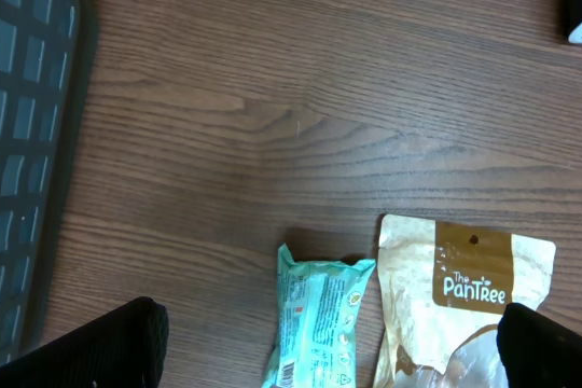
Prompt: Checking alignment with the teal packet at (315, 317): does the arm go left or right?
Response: left

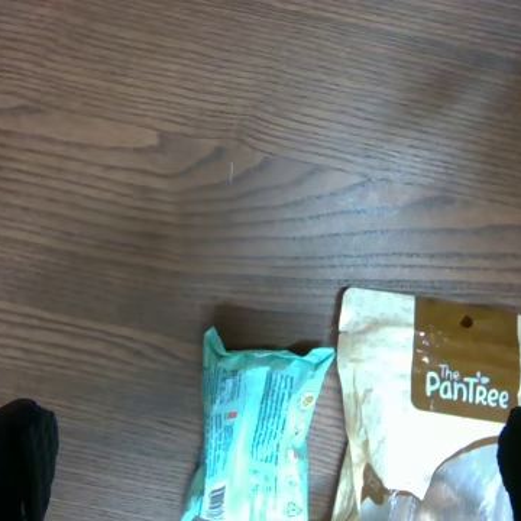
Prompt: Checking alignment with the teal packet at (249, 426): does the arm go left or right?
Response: left

